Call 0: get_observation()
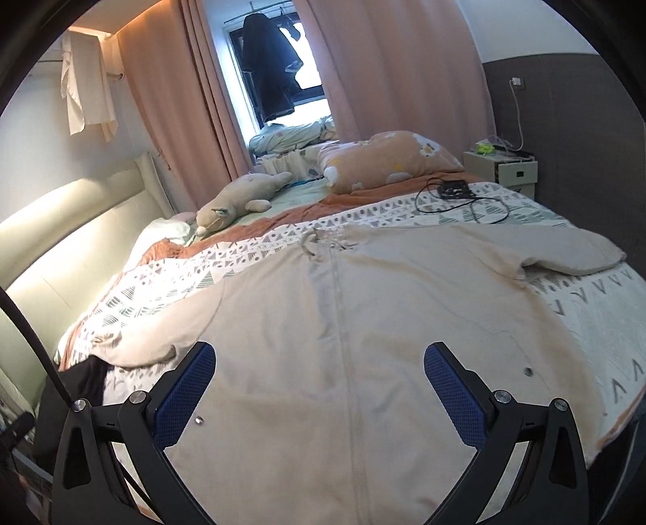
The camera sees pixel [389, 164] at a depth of 41.3 in.
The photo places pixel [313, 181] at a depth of 63.3 in.
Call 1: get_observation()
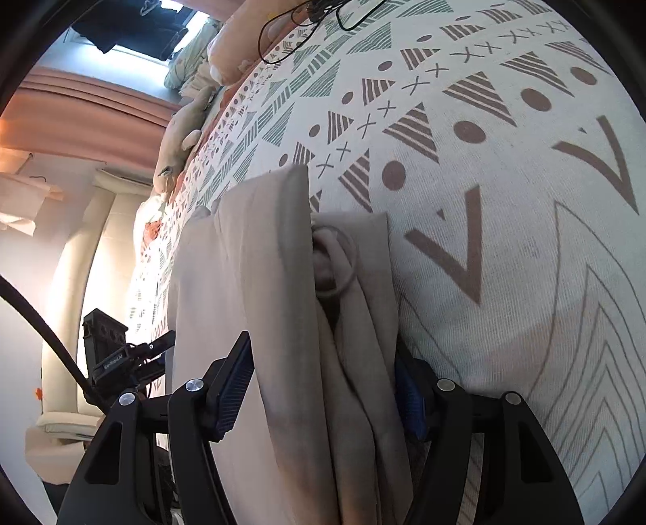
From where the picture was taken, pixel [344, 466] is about 3.1 in away.
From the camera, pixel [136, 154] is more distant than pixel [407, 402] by 43.7 in.
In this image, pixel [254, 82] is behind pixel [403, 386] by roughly 11.8 in.
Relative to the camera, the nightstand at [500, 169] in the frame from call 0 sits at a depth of 45.3 in.
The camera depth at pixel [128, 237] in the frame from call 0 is 43.0 in.
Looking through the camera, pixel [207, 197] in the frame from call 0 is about 62.5 in away.
